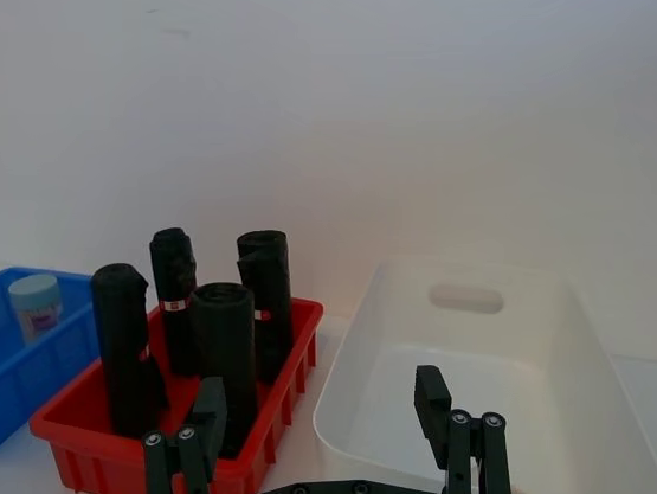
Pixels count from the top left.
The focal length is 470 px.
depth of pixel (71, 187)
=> ~25.8 in
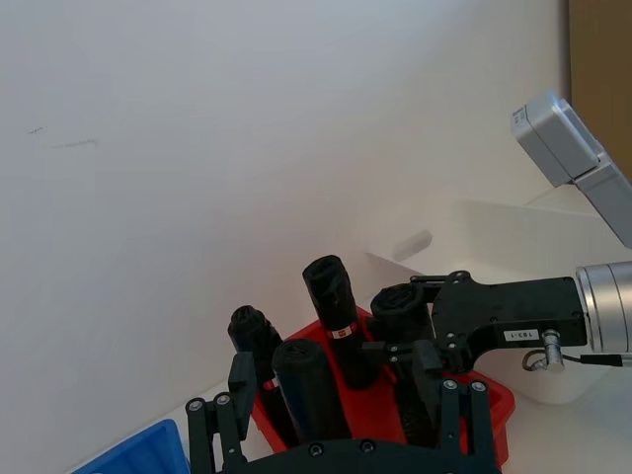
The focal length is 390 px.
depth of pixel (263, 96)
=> ~19.6 in
